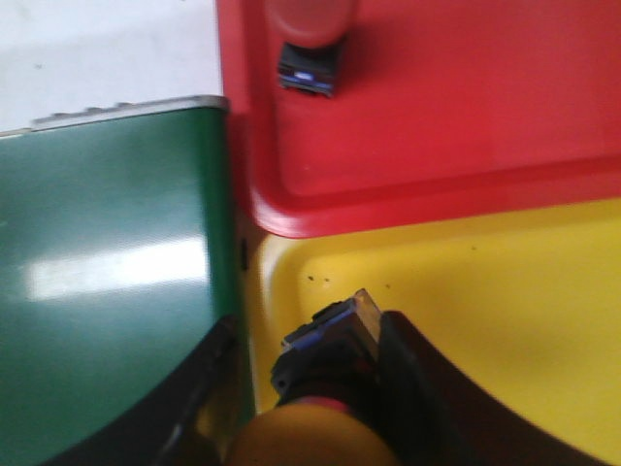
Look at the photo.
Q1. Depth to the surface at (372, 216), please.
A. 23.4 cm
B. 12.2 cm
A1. A.

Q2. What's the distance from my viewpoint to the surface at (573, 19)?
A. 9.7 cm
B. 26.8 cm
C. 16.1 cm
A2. B.

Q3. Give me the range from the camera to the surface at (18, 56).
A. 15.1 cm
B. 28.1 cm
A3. B.

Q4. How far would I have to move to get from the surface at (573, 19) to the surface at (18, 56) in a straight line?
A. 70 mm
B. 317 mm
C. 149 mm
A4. B.

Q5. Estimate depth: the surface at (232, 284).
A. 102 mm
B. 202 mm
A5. B.

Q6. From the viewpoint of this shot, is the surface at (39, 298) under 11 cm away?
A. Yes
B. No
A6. B.

